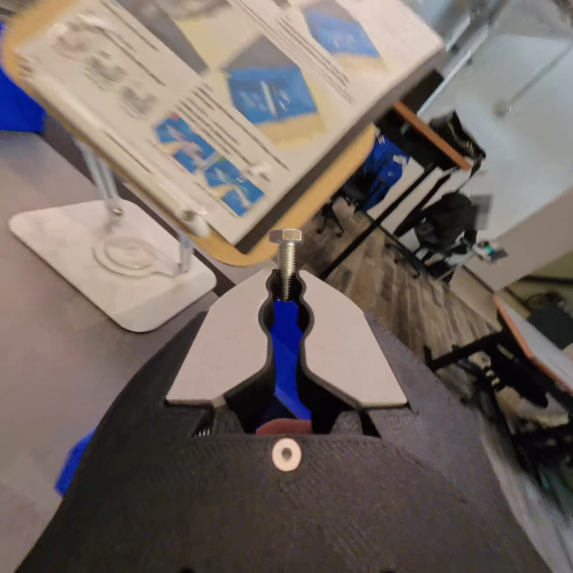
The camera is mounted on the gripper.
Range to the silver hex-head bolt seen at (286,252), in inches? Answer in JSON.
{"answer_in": 4.9}
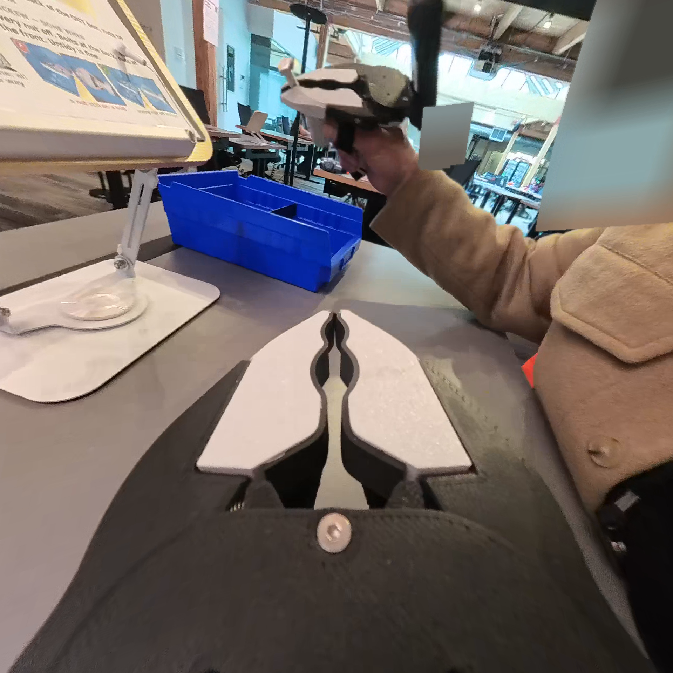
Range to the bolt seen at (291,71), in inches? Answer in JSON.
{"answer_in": 11.8}
